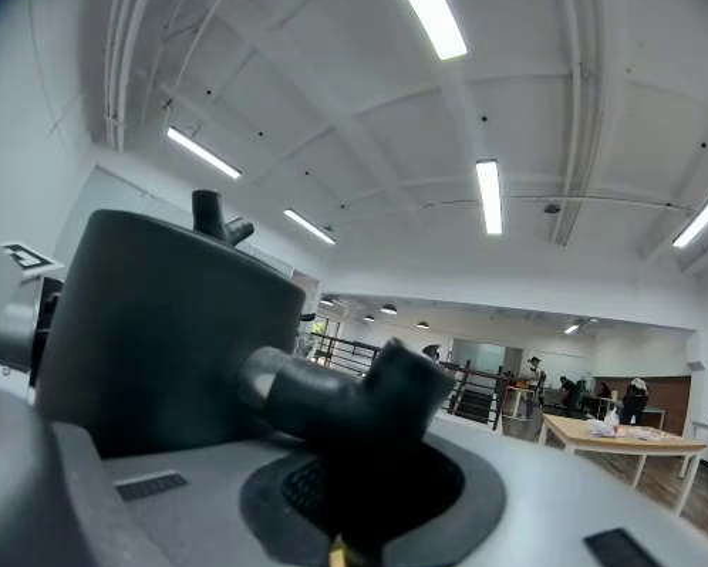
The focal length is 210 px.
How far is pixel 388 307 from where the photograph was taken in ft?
17.894

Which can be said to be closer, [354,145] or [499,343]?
[354,145]

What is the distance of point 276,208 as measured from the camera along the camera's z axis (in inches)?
193.92

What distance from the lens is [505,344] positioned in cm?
428.7

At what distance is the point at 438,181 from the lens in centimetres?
313.5

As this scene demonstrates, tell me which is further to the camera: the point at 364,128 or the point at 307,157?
the point at 307,157

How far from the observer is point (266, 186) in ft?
14.372

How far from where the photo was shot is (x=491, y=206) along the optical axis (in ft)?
6.865

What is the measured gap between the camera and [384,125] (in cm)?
259.1

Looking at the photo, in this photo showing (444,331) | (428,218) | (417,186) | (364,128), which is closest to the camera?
(364,128)

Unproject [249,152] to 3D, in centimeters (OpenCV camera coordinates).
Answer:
(-193.6, -241.9, 354.3)

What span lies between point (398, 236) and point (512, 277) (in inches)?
104.10

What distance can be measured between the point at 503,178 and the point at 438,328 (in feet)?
12.176

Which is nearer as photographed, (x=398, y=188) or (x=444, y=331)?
(x=398, y=188)

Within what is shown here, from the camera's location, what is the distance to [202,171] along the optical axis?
3692 millimetres

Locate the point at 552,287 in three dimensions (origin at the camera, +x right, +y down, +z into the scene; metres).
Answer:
(3.268, -0.016, 2.714)

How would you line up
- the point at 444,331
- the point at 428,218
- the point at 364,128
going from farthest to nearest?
the point at 444,331 > the point at 428,218 > the point at 364,128

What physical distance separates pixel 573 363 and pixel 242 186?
28.268 feet

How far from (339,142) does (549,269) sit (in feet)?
13.234

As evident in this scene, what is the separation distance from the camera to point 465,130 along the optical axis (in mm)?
2158

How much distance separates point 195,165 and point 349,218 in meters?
3.424

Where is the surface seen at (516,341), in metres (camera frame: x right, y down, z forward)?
(3.947, 1.349, 4.219)

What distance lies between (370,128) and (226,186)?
124.64 inches
